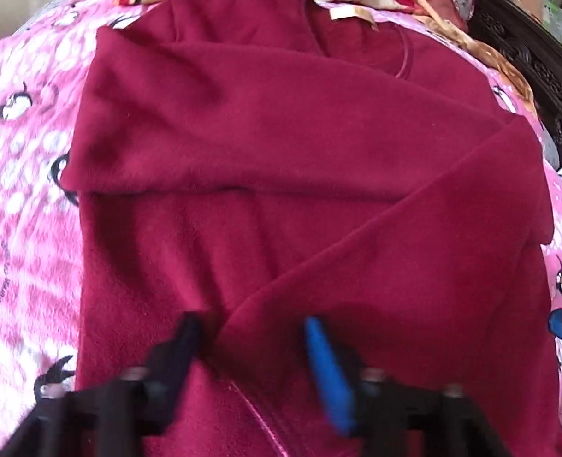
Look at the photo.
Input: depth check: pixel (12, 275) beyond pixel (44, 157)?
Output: nope
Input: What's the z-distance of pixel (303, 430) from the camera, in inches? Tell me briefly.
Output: Approximately 3.9 inches.
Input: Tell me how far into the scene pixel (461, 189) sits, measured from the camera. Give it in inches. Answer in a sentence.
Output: Its depth is about 7.0 inches.
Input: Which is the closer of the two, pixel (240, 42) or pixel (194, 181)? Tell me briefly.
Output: Looks like pixel (194, 181).
